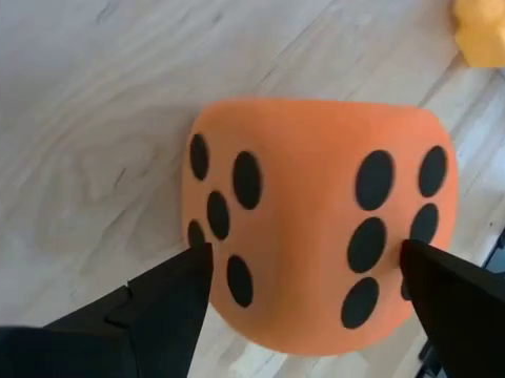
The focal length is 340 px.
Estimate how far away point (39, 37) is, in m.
0.103
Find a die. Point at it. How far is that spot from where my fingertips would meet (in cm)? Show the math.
Where the fingertips would meet: pixel (304, 251), depth ~ 11.0 cm
Die: pixel (320, 177), depth ~ 8.1 cm
Ahead = object depth - fingertip depth = 8.1 - 11.0 = -2.9 cm
Right of the fingertips ~ 0.1 cm
Down from the fingertips ~ -2.2 cm
Distance = sqrt(ahead**2 + right**2 + down**2) = sqrt((-2.9)**2 + 0.1**2 + (-2.2)**2) = 3.6 cm
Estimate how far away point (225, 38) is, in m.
0.138
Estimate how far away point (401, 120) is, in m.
0.093
